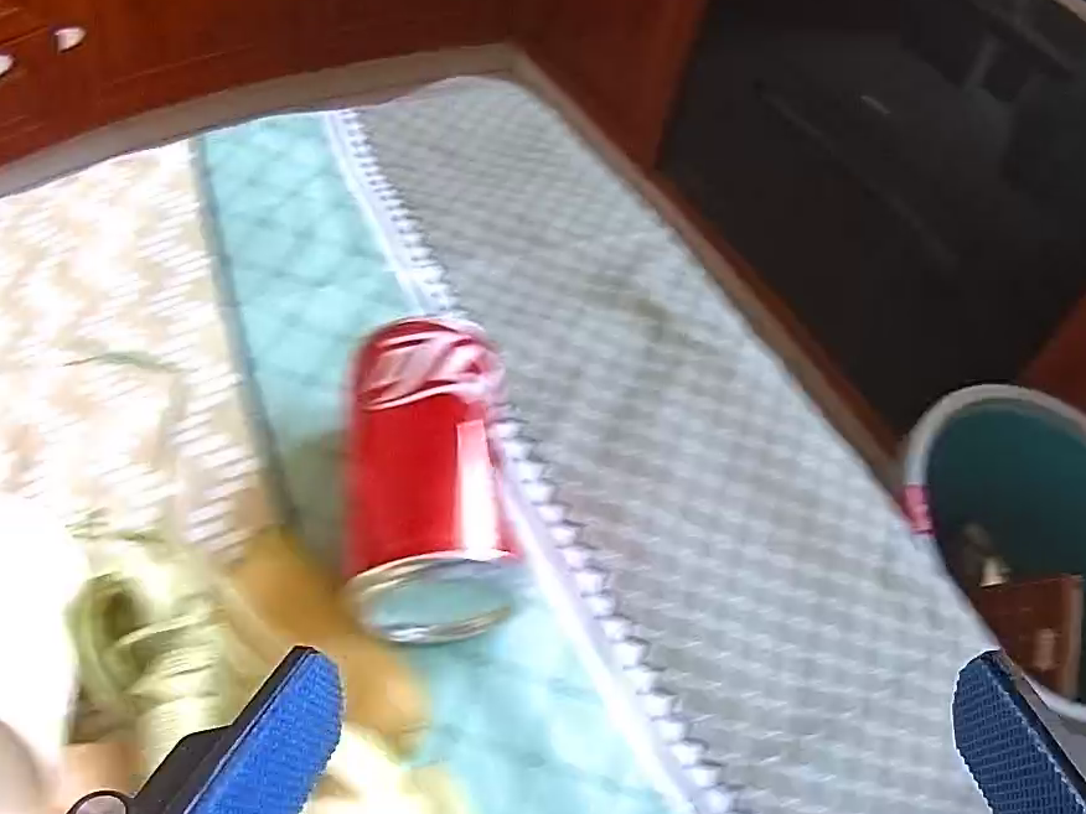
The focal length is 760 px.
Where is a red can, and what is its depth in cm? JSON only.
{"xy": [429, 481], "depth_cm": 21.1}
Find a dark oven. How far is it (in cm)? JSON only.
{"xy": [936, 102], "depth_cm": 65.8}
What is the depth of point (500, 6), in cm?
123.1
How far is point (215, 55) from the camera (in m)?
0.994
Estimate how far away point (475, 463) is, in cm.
21.9
